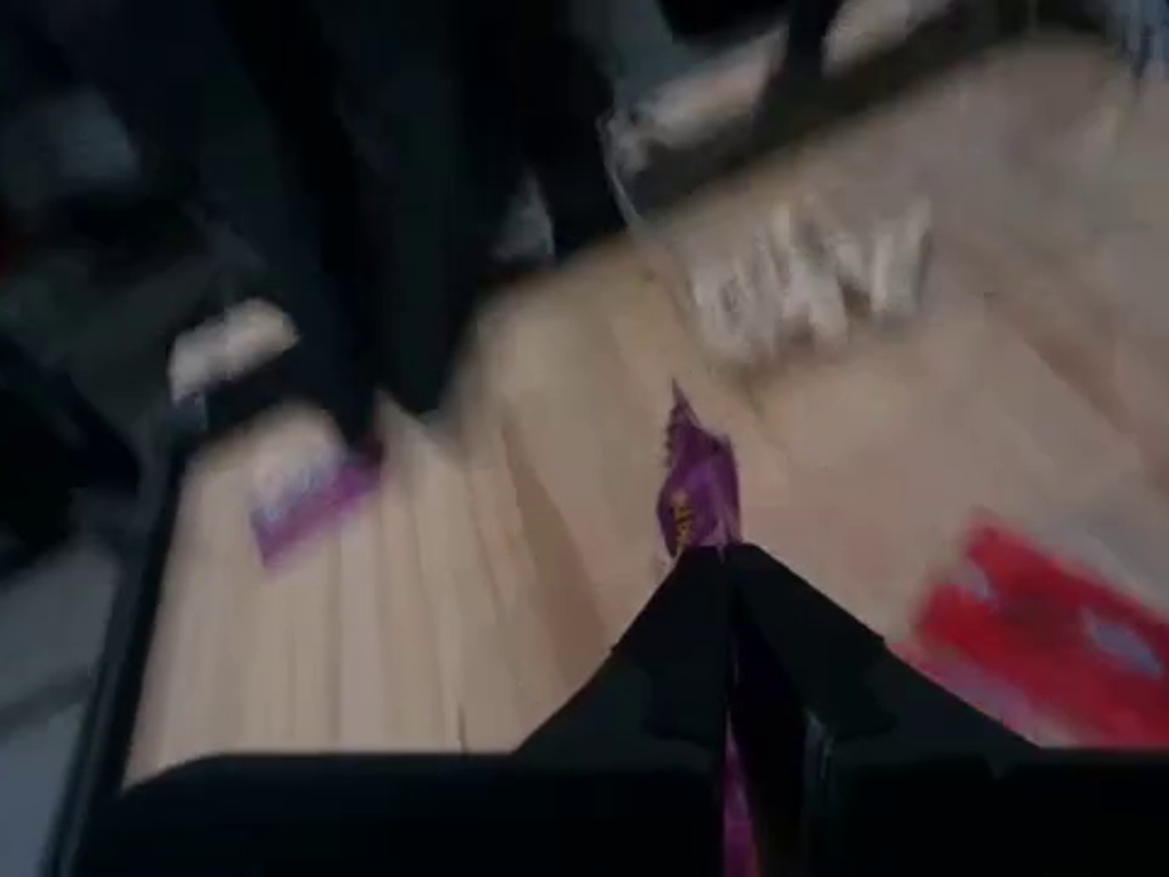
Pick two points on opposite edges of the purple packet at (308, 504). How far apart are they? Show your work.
Real span ~ 8.5 cm
Opposite edges: (257, 539), (368, 464)
Span in pixels = sqrt((368 - 257)**2 + (539 - 464)**2) = 134 px
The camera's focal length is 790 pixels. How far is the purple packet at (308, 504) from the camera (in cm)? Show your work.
Depth = focal length * real span / span in pixels = 790 * 8.5 / 134 = 50.1 cm
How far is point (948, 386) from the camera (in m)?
0.391
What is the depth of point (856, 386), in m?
0.413
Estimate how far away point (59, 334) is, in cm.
300.3
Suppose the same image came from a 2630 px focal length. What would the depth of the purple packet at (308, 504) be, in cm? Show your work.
Depth = focal length * real span / span in pixels = 2630 * 8.5 / 134 = 166.8 cm
